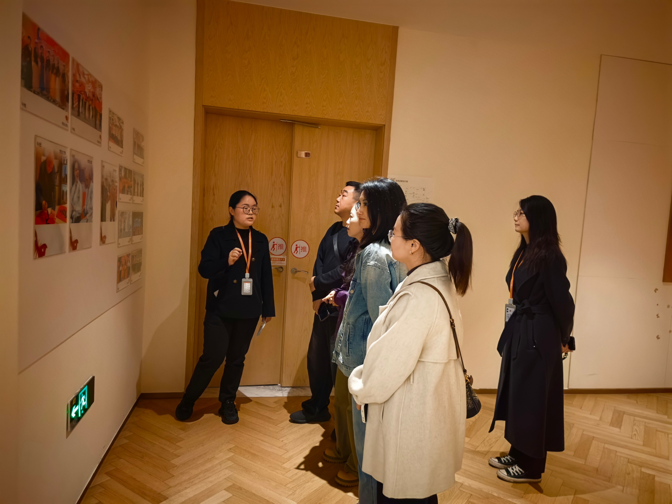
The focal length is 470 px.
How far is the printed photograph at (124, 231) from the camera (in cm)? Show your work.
Endpoints: (124, 211), (124, 245)
Real size ≈ 21.1 cm
Size in the image = 245 − 211 = 34 px
Distance from the camera = focal length × real size ÷ size in the image = 470 × 21.1 ÷ 34 = 291.7 cm
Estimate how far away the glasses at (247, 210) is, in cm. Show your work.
Endpoints: (236, 207), (259, 208)
Real size ≈ 16.2 cm
Size in the image = √((259 − 236)² + (208 − 207)²) = 23 px
Distance from the camera = focal length × real size ÷ size in the image = 470 × 16.2 ÷ 23 = 331.0 cm
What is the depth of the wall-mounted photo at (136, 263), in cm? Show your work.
Endpoints: (136, 249), (136, 280)
Real size ≈ 21.4 cm
Size in the image = 280 − 249 = 31 px
Distance from the camera = focal length × real size ÷ size in the image = 470 × 21.4 ÷ 31 = 324.5 cm
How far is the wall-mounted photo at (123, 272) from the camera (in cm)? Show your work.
Endpoints: (124, 254), (123, 288)
Real size ≈ 21.3 cm
Size in the image = √((124 − 123)² + (288 − 254)²) = 34 px
Distance from the camera = focal length × real size ÷ size in the image = 470 × 21.3 ÷ 34 = 294.4 cm
